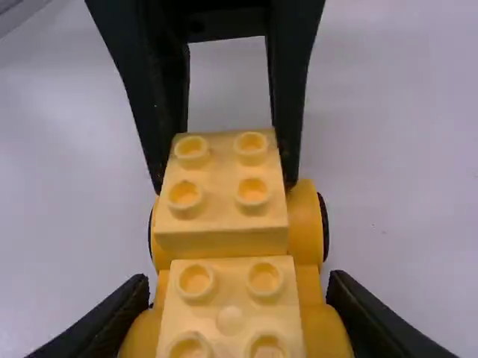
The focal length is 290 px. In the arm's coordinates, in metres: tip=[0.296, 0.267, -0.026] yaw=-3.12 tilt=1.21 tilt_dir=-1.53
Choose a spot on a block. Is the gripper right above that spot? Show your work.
Block: at (231, 307)
Spot straight below the gripper: (242, 289)
Offset right in the image ≈ 0.000 m
Offset up in the image ≈ -0.014 m
Image right, in the arm's axes = (cos(yaw), sin(yaw)) = (cos(-3.12), sin(-3.12)) = (-1.000, -0.022)
Image up, in the arm's axes = (-sin(yaw), cos(yaw)) = (0.022, -1.000)
Move = offset right × image right + offset up × image up = 0.000 × (-1.000, -0.022) + (-0.014) × (0.022, -1.000) = (0.000, 0.014) m
New position = tip + move = (0.296, 0.267) + (0.000, 0.014) = (0.296, 0.281) m
Length of the move = √(0.000² + 0.014²) = 0.014 m
Lined up (within 0.02 m)? 0.014 < 0.02, so yes
